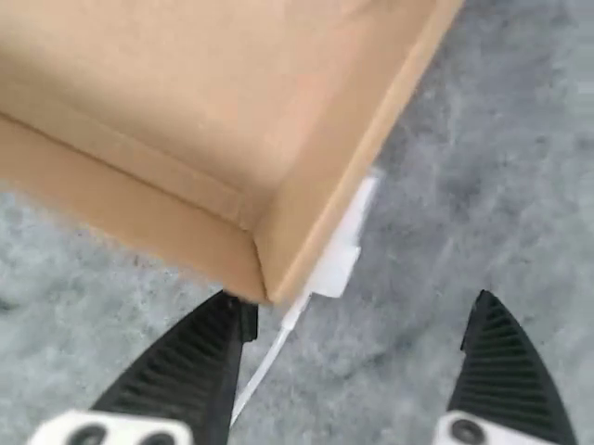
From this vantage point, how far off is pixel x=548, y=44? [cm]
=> Roughly 14.8cm.
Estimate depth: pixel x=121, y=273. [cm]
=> Roughly 14.5cm.
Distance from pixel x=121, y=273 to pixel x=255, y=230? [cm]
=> Roughly 4.9cm.
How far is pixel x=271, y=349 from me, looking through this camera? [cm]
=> Roughly 15.7cm.
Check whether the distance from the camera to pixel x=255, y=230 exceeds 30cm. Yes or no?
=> No.
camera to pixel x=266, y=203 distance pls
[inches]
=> Roughly 5.8in.
